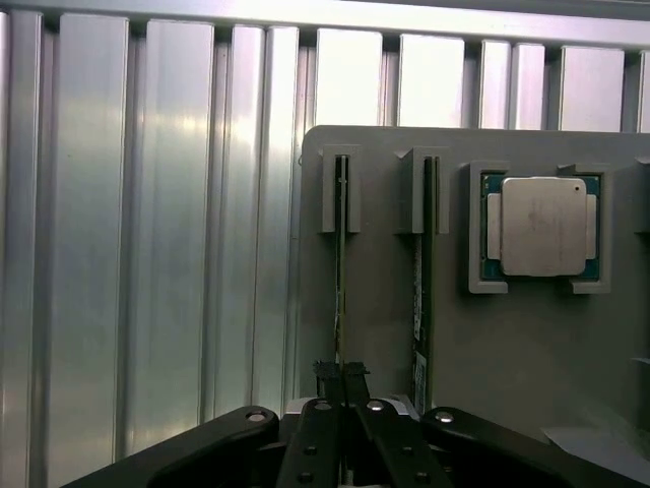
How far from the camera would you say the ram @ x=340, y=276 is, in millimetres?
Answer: About 170 mm
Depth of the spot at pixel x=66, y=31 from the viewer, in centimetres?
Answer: About 18.4 cm
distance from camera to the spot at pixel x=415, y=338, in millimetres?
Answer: About 178 mm
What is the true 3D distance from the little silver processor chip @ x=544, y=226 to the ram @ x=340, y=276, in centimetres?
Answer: About 9.1 cm
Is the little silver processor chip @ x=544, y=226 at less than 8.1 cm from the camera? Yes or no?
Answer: No
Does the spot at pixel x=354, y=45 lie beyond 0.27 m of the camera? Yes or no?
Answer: No
